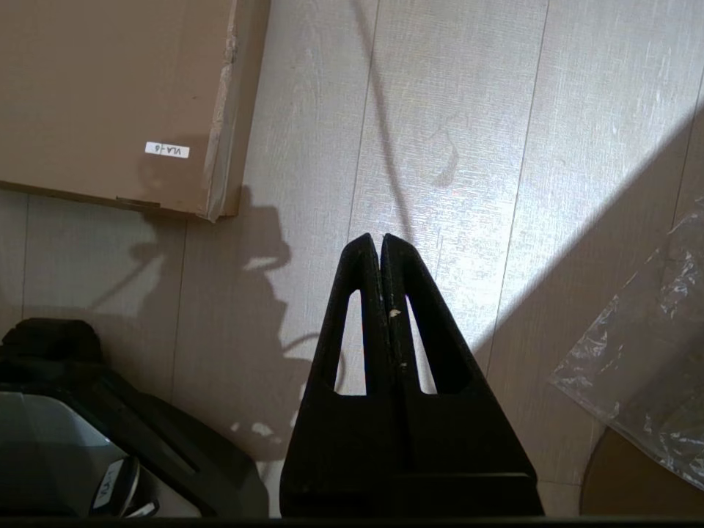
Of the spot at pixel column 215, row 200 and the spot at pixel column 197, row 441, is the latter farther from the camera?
Yes
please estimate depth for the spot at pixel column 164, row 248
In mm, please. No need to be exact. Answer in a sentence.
The camera sees the spot at pixel column 164, row 248 at a depth of 585 millimeters.
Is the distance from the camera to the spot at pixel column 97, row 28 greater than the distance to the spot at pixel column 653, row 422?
No
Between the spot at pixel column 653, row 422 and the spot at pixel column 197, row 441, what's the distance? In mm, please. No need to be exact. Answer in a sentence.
distance from the spot at pixel column 653, row 422 to the spot at pixel column 197, row 441 is roughly 563 millimeters
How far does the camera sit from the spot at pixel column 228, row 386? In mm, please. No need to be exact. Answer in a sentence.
The estimated depth of the spot at pixel column 228, row 386 from the camera is 606 millimeters.
